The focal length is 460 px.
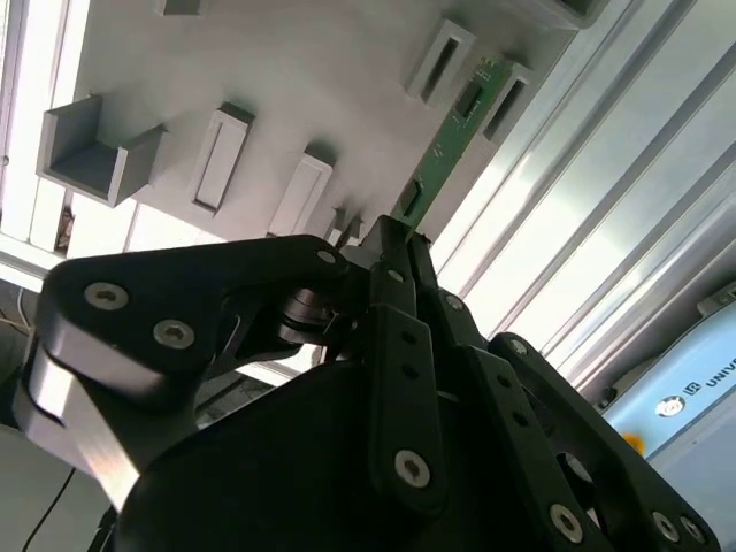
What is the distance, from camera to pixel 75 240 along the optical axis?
281 millimetres

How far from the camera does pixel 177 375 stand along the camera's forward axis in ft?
0.224

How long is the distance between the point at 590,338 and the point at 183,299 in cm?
29.9

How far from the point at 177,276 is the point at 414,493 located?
5.6 centimetres

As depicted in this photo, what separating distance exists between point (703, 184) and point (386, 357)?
0.857 ft

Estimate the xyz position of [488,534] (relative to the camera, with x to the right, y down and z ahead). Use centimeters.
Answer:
(1.8, 4.0, 6.8)

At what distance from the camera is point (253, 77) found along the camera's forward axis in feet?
0.734

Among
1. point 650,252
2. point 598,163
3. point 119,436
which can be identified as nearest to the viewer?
point 119,436

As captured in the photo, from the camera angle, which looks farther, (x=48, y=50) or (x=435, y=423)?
(x=48, y=50)

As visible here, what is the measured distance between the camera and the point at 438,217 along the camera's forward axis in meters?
0.262

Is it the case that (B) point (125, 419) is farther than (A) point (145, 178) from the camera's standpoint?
No

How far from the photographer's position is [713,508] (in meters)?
0.354

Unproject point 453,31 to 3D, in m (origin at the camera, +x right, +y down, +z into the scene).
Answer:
(0.037, -0.103, 0.193)

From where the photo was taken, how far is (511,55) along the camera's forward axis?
218 mm

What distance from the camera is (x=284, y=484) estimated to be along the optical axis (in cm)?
6.2

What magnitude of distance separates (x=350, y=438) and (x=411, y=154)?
0.633 ft

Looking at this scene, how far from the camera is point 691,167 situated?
0.819 ft

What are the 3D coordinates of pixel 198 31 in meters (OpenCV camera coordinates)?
(-0.079, -0.114, 0.214)

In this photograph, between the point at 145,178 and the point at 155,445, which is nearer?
the point at 155,445

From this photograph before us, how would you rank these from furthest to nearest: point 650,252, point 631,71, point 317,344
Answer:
1. point 650,252
2. point 631,71
3. point 317,344

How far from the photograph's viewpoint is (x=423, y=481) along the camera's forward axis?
0.208 ft

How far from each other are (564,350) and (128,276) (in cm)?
30.4

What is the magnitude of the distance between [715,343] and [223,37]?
317 millimetres
